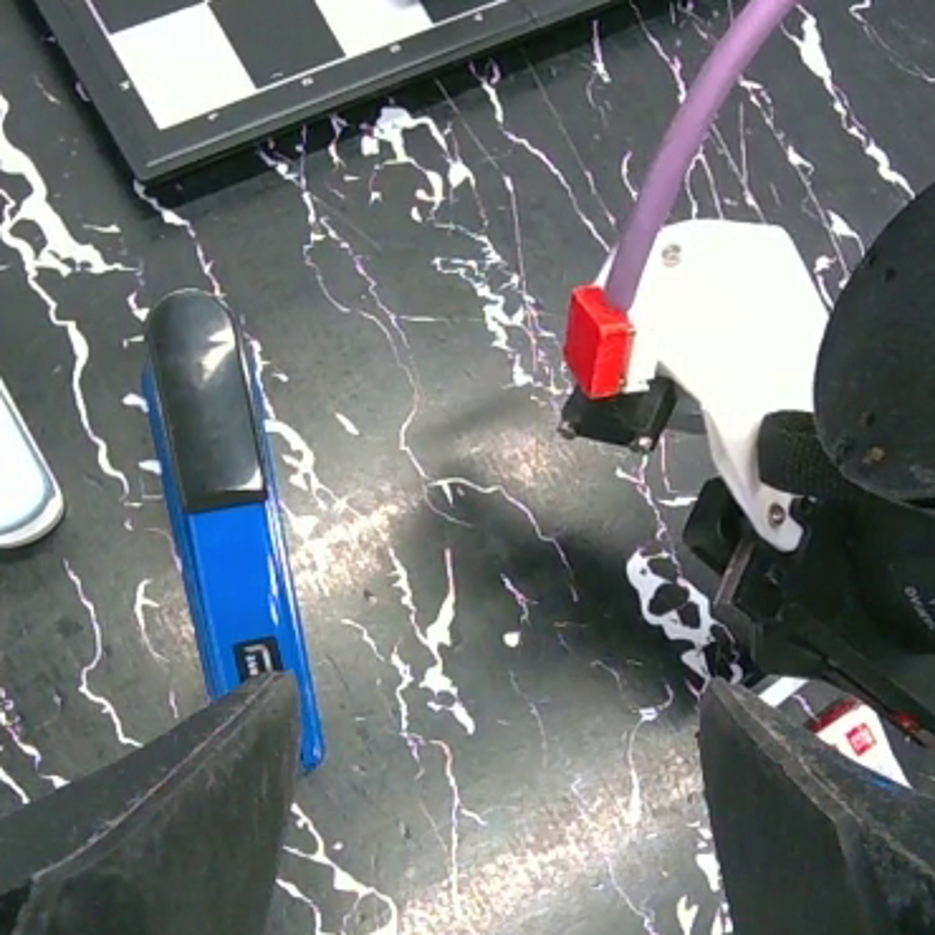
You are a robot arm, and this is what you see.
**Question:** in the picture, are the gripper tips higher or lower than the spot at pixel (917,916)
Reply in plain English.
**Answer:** The gripper tips are higher in the picture.

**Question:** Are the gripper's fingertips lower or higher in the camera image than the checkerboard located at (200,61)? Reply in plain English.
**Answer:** In the camera image, the gripper's fingertips appear lower than the checkerboard located at (200,61).

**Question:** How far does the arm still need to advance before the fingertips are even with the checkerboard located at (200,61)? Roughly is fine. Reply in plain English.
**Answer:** The approach depth from the fingertips to the checkerboard located at (200,61) is about 266 mm.

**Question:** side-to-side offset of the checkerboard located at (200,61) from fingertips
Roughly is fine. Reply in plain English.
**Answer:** The TCP must translate sideways to align with the checkerboard located at (200,61), by 104 mm to the left.

